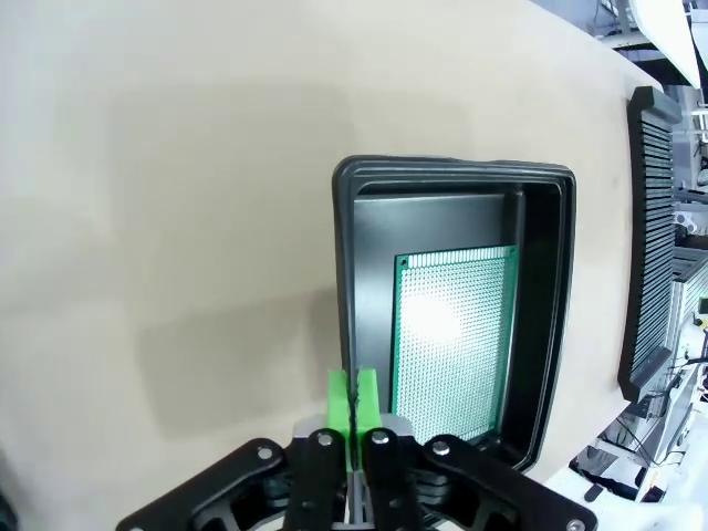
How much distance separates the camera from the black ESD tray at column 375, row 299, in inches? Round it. 6
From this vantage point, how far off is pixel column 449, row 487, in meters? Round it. 0.09
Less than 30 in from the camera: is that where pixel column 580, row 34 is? Yes.
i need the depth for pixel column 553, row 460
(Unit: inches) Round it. 18
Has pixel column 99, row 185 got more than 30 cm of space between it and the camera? No.
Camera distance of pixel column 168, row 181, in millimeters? 192
